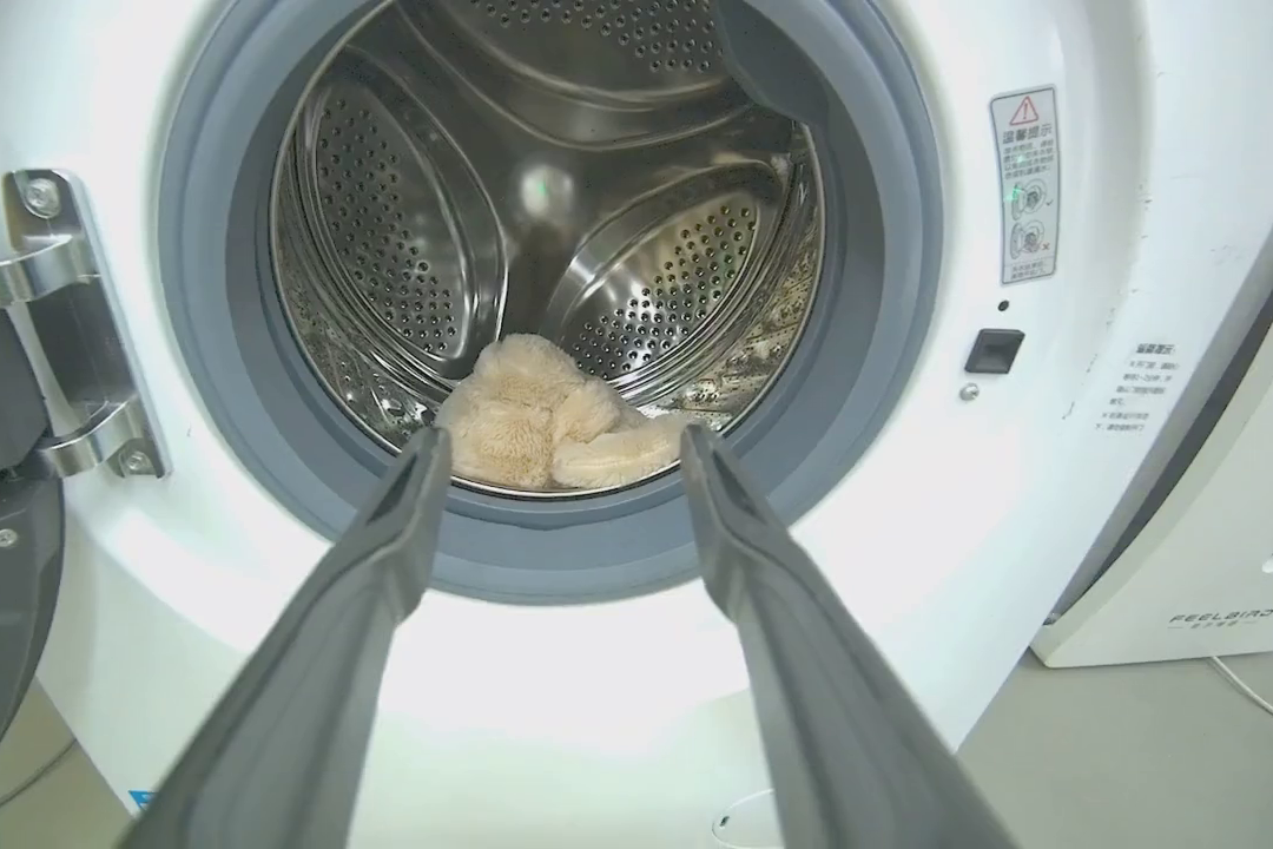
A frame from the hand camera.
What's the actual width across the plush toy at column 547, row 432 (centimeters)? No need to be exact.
10 cm, roughly.
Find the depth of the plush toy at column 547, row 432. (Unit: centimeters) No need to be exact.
I'd say 43 cm.
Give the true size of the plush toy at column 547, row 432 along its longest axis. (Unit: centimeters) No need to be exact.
I'd put the plush toy at column 547, row 432 at 15 cm.
